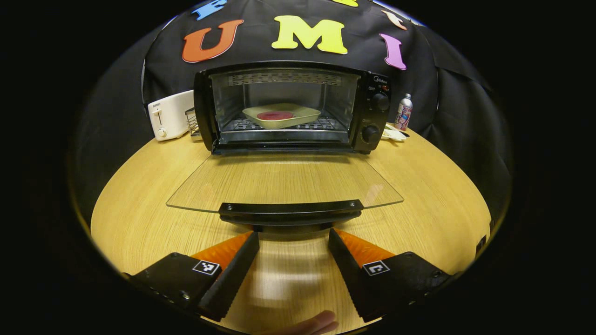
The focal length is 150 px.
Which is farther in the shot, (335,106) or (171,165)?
(335,106)

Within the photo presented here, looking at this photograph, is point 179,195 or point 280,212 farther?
point 179,195

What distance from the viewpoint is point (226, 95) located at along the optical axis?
0.238 m

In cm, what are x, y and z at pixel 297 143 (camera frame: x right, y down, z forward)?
(0.1, -5.3, 25.2)

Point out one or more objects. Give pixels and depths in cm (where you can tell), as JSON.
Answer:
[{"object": "clear glass oven door", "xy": [284, 178]}, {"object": "black electric oven", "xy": [290, 109], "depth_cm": 32.6}, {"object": "round light wooden table", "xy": [139, 204]}, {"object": "silver printed bottle", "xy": [403, 112], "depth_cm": 42.2}, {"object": "small wire rack", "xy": [192, 125]}, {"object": "white dish", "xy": [394, 135], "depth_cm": 36.5}]

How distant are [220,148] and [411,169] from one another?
1.285ft

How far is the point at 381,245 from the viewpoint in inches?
5.22

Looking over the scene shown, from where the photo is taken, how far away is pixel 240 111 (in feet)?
1.117

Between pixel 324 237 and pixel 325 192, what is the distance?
0.073 meters

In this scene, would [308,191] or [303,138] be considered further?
[303,138]

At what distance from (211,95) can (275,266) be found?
27.8 cm

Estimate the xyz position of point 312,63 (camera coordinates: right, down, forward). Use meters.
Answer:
(0.023, -0.179, 0.164)

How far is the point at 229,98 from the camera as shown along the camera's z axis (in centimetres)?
25.3

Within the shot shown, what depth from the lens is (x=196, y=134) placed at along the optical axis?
0.305m

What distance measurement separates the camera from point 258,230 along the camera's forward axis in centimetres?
13.4

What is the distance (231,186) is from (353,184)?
0.184 m

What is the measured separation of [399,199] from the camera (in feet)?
0.625

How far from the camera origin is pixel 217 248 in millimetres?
94
